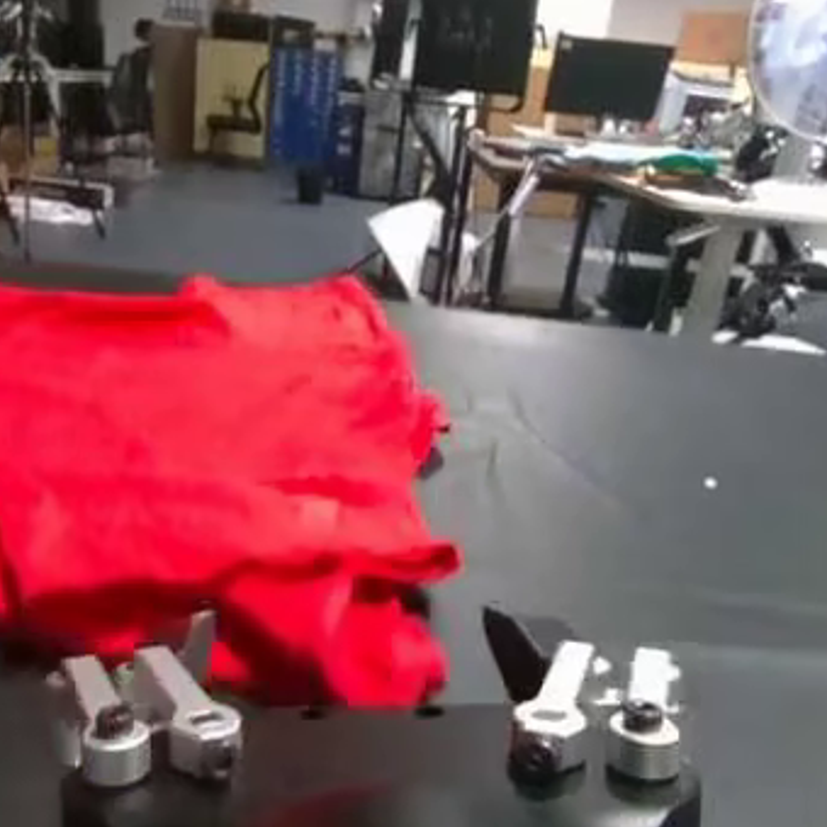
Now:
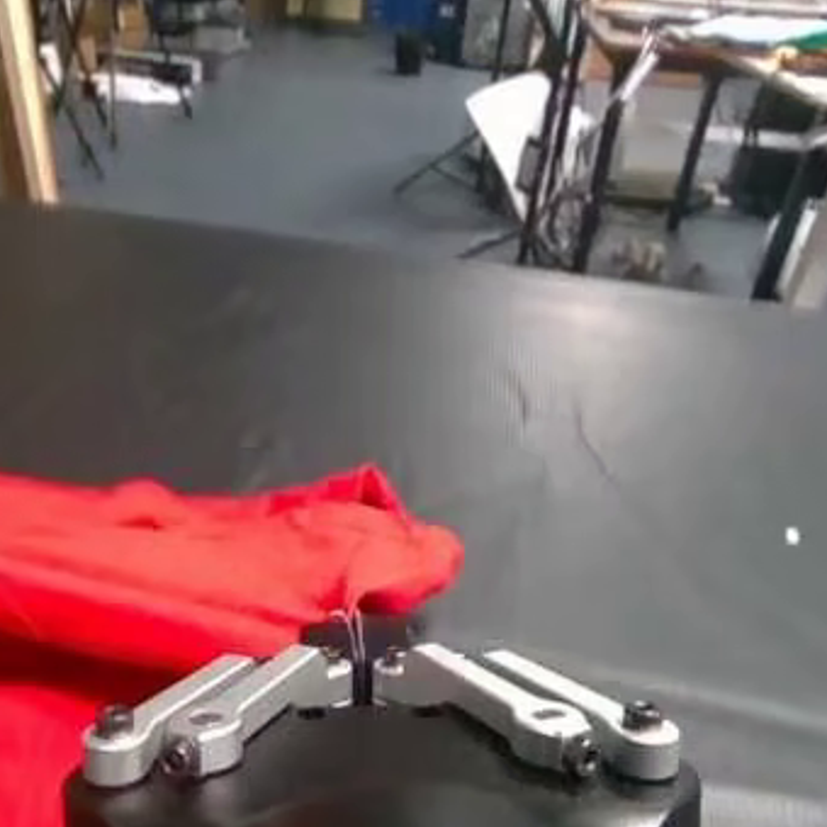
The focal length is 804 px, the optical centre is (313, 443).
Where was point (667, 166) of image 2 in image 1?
[551, 283]
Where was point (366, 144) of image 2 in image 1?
[273, 263]
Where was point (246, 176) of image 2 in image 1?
hidden
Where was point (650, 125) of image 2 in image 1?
[533, 246]
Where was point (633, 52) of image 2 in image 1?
[517, 173]
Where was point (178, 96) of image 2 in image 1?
[91, 217]
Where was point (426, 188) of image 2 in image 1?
hidden
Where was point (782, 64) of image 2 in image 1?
[645, 179]
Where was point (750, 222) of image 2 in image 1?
[628, 331]
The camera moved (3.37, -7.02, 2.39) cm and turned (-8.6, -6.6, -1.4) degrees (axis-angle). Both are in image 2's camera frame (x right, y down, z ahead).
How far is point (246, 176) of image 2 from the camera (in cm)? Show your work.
In image 1: hidden, so can't triangulate
Depth ≈ 343.5 cm
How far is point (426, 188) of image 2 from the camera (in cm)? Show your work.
In image 1: hidden, so can't triangulate
Depth ≈ 338.6 cm
